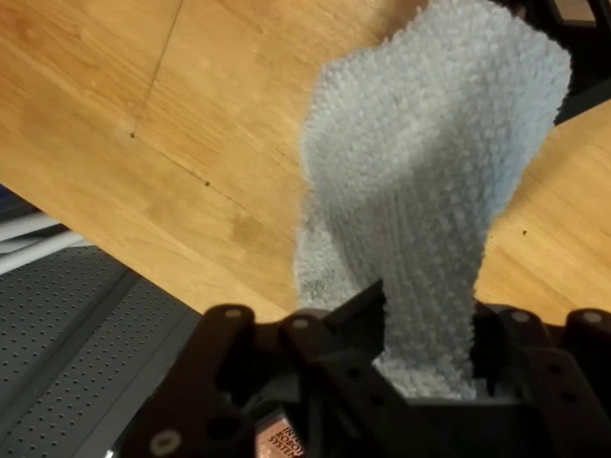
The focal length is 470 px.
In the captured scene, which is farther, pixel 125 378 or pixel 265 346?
pixel 125 378

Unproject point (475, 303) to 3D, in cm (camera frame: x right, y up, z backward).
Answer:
(5.1, -2.2, -13.9)

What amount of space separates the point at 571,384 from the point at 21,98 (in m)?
0.547

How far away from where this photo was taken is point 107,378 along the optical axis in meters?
1.072

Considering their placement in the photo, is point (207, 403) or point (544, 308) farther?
point (544, 308)

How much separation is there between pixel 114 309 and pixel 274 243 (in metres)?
0.874

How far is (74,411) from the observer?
981mm

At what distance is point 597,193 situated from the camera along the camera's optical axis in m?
0.384

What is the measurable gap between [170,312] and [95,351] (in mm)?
249

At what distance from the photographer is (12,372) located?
0.933m

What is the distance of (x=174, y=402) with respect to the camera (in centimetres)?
9.3

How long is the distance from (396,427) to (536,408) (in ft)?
0.093

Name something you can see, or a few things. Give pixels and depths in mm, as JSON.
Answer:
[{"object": "box", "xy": [601, 93], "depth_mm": 235}]

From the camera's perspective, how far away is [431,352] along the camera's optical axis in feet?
0.443

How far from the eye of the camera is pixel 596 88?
23.4cm

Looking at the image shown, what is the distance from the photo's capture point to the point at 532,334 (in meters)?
0.116

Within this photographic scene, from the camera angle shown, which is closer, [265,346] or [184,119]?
[265,346]

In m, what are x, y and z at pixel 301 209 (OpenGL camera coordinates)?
(-0.004, 0.019, -0.458)
